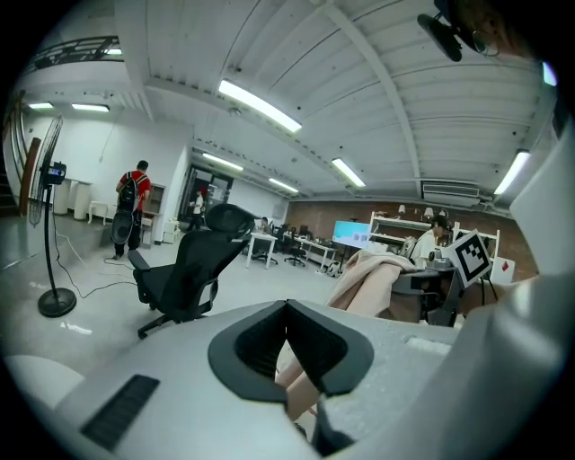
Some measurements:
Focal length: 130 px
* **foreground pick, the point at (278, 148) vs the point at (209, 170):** the point at (278, 148)
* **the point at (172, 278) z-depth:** 0.6 meters
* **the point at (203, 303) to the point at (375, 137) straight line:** 3.1 meters
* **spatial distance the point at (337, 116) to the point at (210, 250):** 2.4 meters
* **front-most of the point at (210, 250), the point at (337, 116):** the point at (210, 250)
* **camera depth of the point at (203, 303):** 0.8 meters
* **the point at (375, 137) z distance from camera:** 1.8 meters
